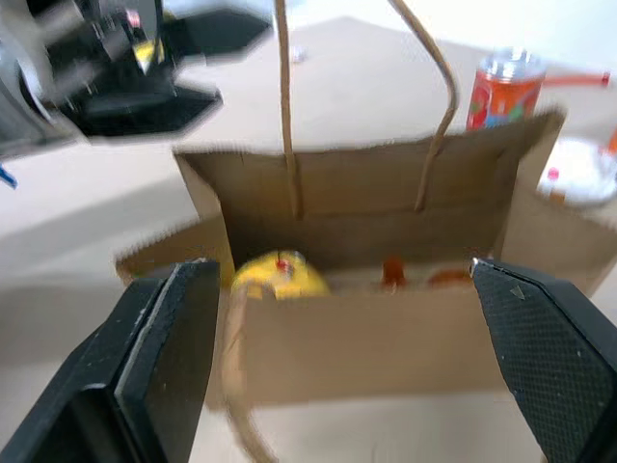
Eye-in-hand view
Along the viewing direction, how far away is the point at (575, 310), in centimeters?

Roughly 6.7 cm.

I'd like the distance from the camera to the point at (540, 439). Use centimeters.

About 7.2 cm.

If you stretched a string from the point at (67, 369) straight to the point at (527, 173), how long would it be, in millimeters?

243 mm

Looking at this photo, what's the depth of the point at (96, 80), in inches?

The point at (96, 80) sits about 7.6 in away.

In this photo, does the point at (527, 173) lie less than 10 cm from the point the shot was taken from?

Nope.

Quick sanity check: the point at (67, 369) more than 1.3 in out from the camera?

Yep.

